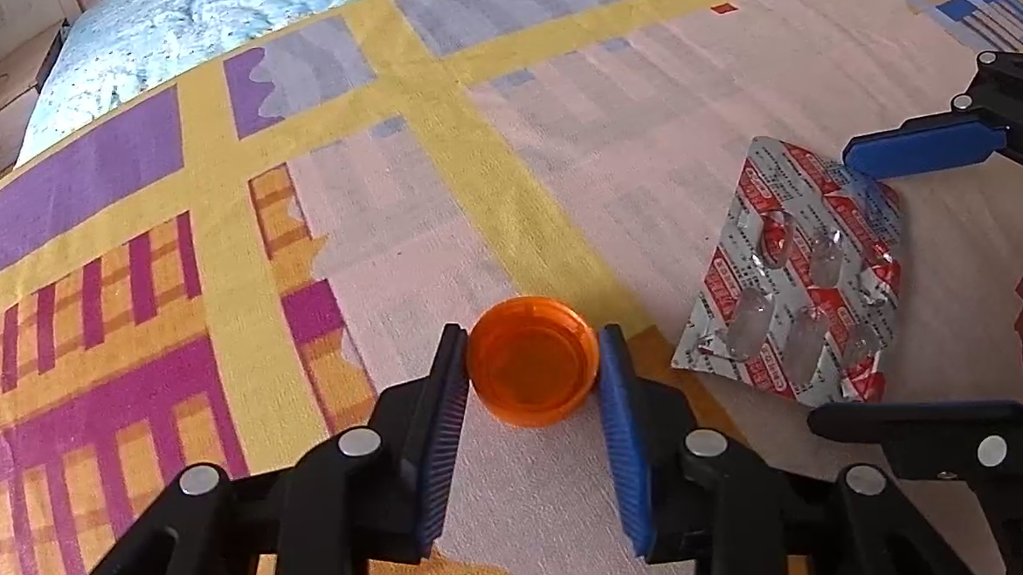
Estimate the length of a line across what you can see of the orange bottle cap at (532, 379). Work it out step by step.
Real size ≈ 3.0 cm
Endpoints: (532, 297), (532, 427)
Size in the image = 427 - 297 = 130 px
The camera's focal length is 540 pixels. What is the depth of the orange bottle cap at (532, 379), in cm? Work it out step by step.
Depth = focal length * real size / size in the image = 540 * 3.0 / 130 = 12.5 cm
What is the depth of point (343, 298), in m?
0.14
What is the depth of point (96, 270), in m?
0.15
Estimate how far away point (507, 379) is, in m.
0.12
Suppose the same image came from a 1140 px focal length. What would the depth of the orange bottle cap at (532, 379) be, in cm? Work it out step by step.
Depth = focal length * real size / size in the image = 1140 * 3.0 / 130 = 26.3 cm
